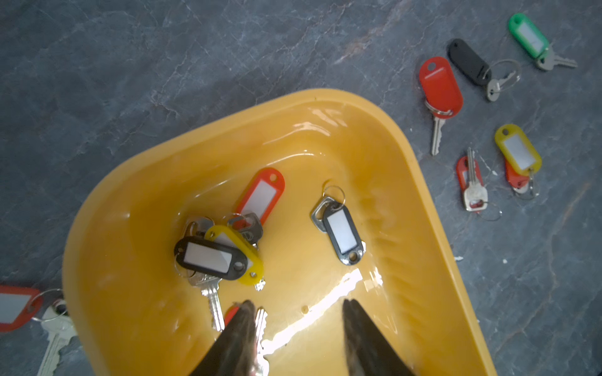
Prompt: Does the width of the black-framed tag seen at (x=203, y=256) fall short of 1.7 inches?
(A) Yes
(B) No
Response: A

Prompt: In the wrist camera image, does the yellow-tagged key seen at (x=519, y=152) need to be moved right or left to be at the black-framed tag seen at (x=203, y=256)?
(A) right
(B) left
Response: B

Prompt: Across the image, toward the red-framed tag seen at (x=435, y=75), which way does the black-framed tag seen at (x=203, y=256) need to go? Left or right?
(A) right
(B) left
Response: A

